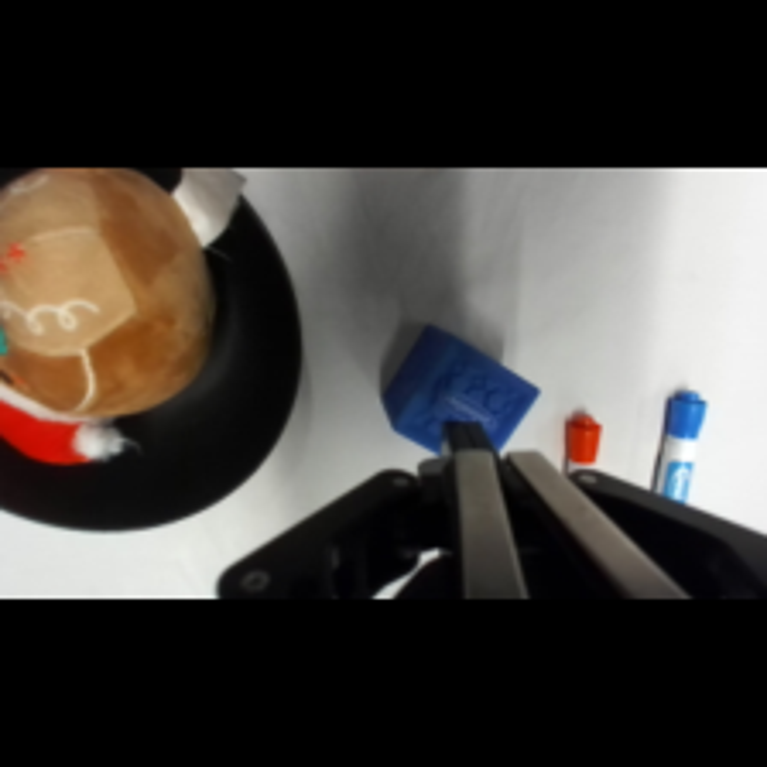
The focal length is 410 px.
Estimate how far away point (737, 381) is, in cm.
27.8
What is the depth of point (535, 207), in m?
0.24
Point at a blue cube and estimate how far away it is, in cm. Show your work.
Position in the image: (443, 378)
Edge pixels: (428, 447), (485, 357)
Size in the image = √((485 - 428)² + (447 - 357)²) = 107 px
True size ≈ 5.4 cm
Depth = focal length × true size / size in the image = 410 × 5.4 / 107 = 20.7 cm
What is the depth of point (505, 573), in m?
0.07
